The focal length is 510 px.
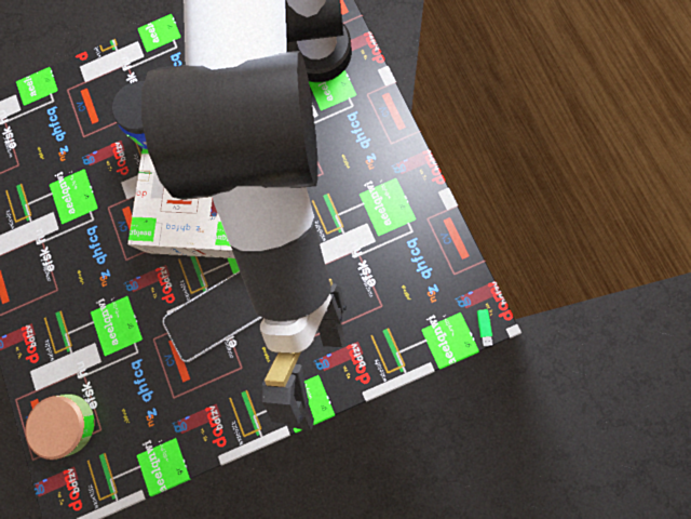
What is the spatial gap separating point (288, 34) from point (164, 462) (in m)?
0.626

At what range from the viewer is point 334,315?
1.441 ft

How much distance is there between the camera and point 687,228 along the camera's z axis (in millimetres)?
612

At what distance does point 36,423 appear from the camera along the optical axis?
2.337ft

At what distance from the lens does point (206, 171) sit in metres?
0.285

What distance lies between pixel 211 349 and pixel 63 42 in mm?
1681

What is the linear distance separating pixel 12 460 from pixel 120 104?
1436 millimetres

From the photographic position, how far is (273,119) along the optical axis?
0.271 metres

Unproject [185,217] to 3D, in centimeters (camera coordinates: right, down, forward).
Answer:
(-22.7, -5.9, 72.1)

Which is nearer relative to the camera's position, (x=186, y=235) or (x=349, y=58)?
(x=186, y=235)

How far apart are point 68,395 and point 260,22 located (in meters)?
0.662

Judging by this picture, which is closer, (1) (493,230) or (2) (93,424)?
(2) (93,424)

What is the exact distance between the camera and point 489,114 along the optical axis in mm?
1039

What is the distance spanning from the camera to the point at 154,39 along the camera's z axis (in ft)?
2.790

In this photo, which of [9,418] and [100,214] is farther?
[9,418]

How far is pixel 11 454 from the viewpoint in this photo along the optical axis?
5.276 ft

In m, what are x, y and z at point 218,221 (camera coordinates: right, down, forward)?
(-0.179, -0.054, 0.717)

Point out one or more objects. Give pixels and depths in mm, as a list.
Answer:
- phone (211, 318): 748 mm
- can (59, 426): 709 mm
- plug (485, 327): 715 mm
